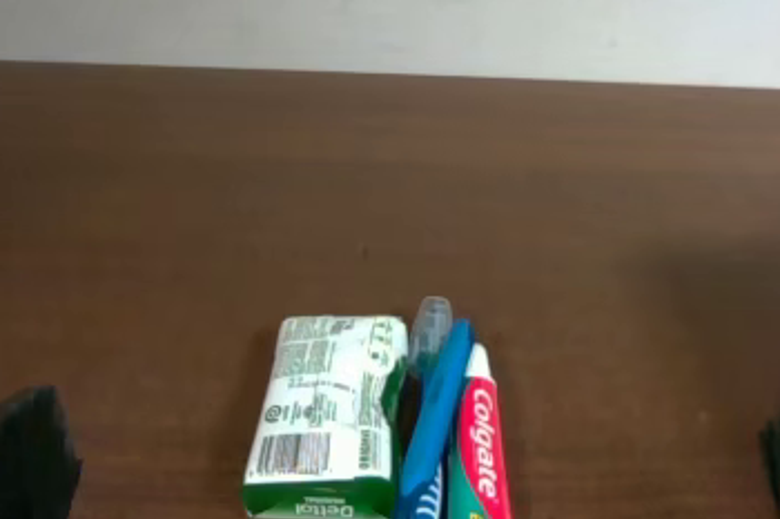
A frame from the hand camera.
vertical error from the tool axis to the toothpaste tube near (x=478, y=500), wrist view ... Down 6 in.
the toothpaste tube near (x=478, y=500) left-right relation to gripper ... Right.
end effector advance needed to reach the toothpaste tube near (x=478, y=500) ... 4 in.
